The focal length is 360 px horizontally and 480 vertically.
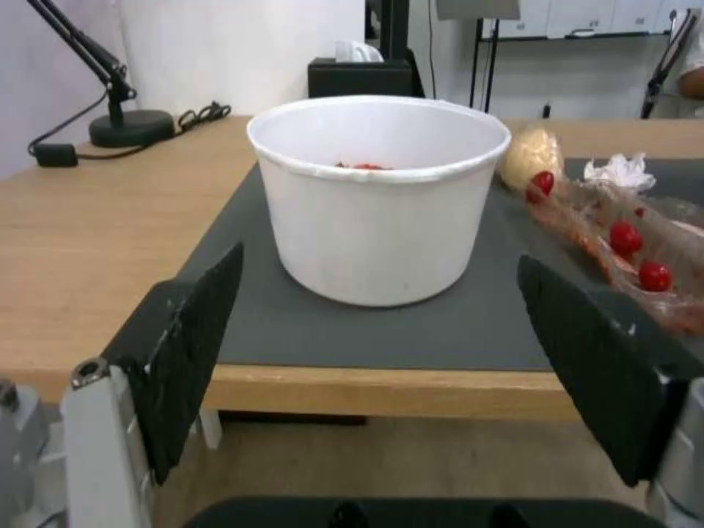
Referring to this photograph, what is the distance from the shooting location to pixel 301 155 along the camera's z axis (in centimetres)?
38.9

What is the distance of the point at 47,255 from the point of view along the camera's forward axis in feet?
1.173

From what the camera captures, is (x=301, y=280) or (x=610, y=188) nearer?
(x=301, y=280)

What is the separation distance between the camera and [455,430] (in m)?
1.200

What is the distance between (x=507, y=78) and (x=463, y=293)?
2.960 meters

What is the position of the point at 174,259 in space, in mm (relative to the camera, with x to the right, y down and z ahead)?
(-173, -3, 348)

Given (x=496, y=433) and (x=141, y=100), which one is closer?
(x=141, y=100)

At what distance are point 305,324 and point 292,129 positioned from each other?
0.177m

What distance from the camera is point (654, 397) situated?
73mm

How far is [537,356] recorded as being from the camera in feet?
0.822

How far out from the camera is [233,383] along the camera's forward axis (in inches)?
9.86

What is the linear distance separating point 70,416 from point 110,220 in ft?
1.369

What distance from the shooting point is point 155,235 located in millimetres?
388

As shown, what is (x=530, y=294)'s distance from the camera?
0.118 m

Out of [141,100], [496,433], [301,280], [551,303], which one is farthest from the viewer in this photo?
[496,433]

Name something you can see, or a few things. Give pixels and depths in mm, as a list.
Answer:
- bowl (380, 206): 237 mm

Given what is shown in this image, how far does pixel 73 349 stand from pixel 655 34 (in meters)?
3.619

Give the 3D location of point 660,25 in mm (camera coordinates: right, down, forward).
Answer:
(2228, -1288, 2554)
